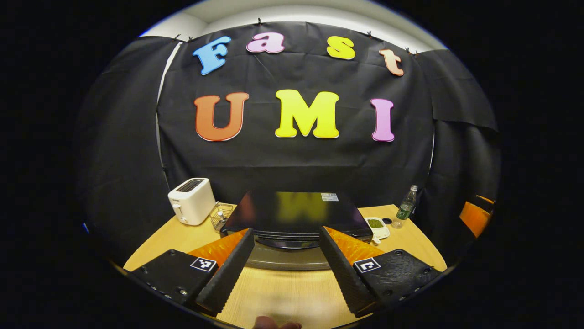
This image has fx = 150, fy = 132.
The real-world distance between the spot at pixel [376, 80] and the spot at pixel [313, 222] is approximately 0.93 metres.
The spot at pixel [379, 208] lies at a distance from the spot at pixel [272, 203] of about 0.54 metres.
The spot at pixel [312, 233] lies at a distance from the spot at pixel [211, 204] of about 0.51 metres.
The scene depth at the spot at pixel [312, 233] is 0.24 metres.
